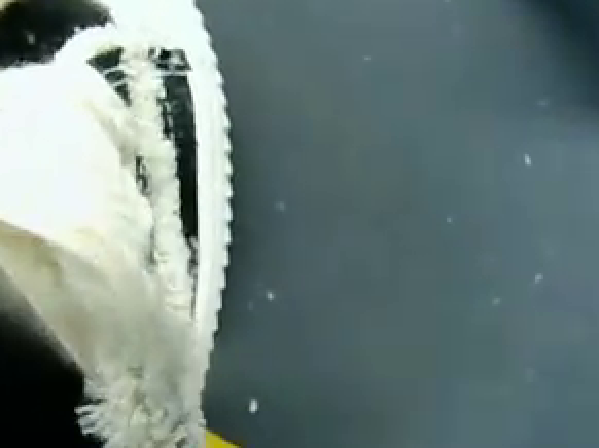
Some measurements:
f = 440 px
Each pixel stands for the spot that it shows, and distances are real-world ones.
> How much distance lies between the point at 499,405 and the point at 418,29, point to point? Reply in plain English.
The actual distance between the point at 499,405 and the point at 418,29 is close to 15.1 cm.
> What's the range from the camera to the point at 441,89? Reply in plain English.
Along the camera's viewing axis, the point at 441,89 is 15.2 cm out.
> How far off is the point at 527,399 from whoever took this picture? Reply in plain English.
Relative to the camera, the point at 527,399 sits at a depth of 16.9 cm.
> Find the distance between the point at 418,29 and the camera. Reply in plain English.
The distance from the camera to the point at 418,29 comes out to 15.0 cm.
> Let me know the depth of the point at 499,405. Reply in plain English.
The distance between the lens and the point at 499,405 is 16.4 cm.
